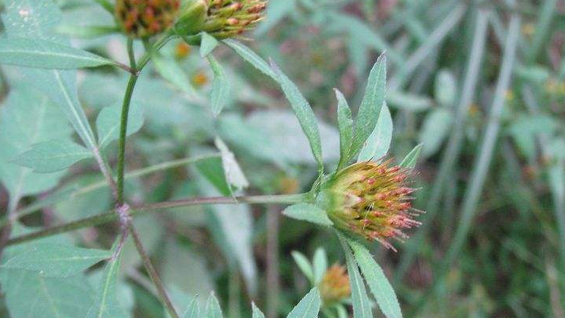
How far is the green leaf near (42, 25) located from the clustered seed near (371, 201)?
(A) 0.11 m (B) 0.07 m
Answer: B
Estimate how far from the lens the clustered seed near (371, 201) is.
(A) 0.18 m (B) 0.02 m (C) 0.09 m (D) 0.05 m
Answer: A
